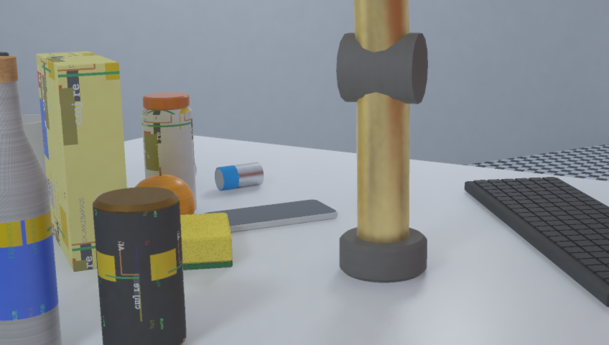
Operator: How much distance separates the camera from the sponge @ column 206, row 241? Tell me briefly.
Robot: 34.1 inches, roughly.
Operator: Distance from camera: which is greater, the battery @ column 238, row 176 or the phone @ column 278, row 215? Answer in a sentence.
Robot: That would be the battery.
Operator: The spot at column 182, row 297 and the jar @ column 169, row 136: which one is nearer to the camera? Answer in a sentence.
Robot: It's the spot at column 182, row 297.
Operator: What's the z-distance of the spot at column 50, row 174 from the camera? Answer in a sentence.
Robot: It's roughly 38.0 inches from the lens.
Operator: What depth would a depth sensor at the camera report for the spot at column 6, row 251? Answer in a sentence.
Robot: It's 24.8 inches away.
